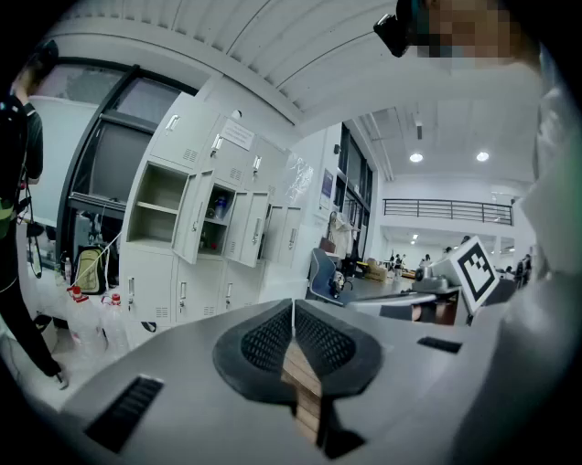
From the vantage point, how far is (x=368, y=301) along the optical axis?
0.424 feet

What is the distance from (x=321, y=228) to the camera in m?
2.382

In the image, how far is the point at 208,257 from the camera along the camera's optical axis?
0.753 m

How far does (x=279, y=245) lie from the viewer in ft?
3.153

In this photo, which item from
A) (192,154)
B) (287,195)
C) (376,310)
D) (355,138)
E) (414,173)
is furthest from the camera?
(414,173)

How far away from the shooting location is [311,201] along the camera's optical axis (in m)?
2.132

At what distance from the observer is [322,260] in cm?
139.0

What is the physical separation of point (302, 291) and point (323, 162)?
214.9 centimetres

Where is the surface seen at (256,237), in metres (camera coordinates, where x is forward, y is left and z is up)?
(0.738, 0.186, -0.025)

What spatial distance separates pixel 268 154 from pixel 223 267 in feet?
2.866

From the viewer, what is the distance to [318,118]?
1484 mm

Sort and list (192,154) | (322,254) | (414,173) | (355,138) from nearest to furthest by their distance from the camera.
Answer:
(192,154)
(322,254)
(355,138)
(414,173)

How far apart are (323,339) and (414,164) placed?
7408 mm

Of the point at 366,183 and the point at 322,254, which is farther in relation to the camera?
the point at 366,183

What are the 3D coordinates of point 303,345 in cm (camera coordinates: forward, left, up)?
(8.7, -0.9, -8.6)

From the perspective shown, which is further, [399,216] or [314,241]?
[399,216]

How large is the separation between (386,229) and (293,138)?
19.568ft

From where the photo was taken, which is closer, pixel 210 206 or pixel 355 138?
pixel 210 206

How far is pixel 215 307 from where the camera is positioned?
0.793 meters

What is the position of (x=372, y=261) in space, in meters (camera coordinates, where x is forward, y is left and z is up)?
(4.480, -2.929, -1.057)

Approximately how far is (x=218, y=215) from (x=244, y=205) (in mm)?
303

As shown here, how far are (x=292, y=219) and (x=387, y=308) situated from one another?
0.859 meters

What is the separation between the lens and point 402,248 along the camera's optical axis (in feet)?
16.681
